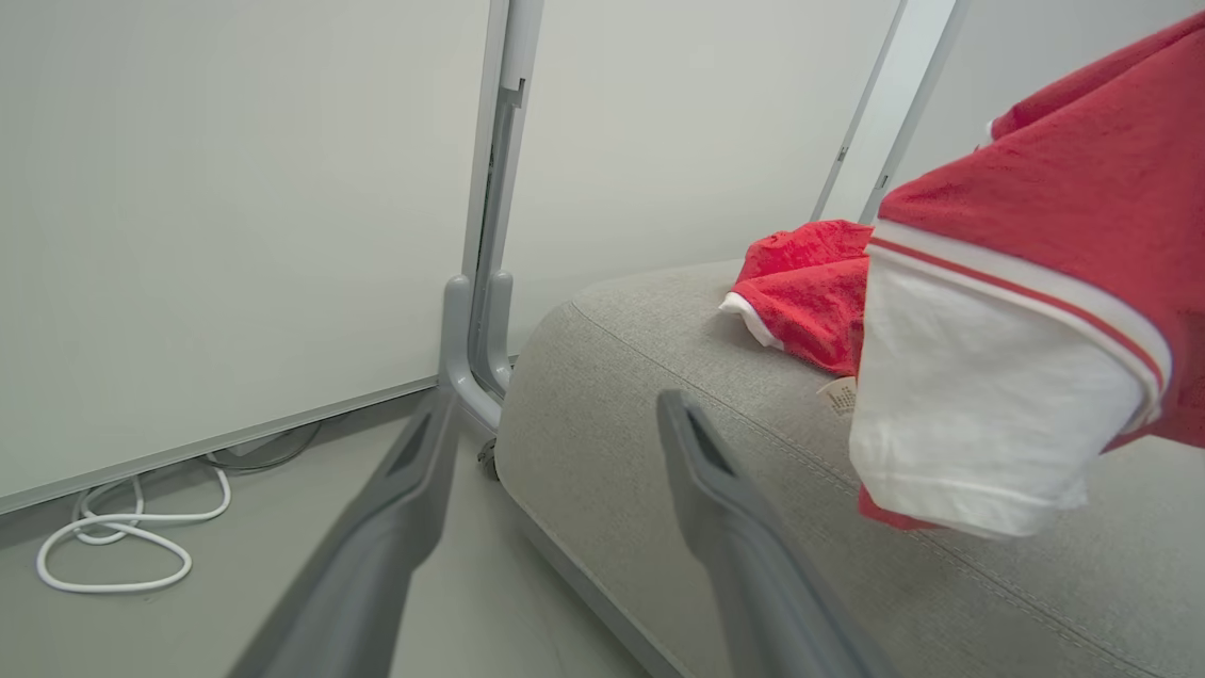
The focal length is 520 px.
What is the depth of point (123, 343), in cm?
48.8
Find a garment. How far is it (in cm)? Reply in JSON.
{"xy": [1062, 291], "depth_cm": 18.5}
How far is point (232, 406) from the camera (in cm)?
59.7
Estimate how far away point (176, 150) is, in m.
0.446
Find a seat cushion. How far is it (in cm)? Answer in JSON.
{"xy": [1058, 638], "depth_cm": 25.4}
